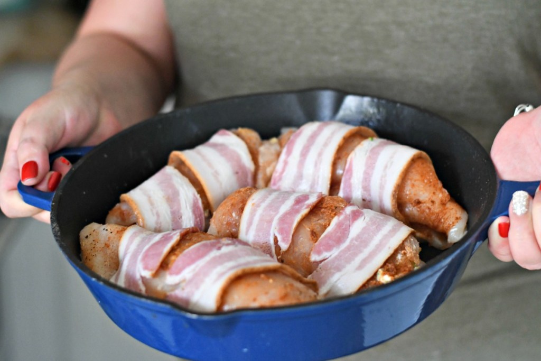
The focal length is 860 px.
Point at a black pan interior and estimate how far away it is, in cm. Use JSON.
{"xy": [269, 121], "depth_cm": 62.0}
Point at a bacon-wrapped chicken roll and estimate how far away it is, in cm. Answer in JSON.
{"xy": [192, 268], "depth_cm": 45.8}
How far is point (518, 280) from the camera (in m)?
0.653
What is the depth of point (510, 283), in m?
0.653
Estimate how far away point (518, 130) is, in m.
0.523
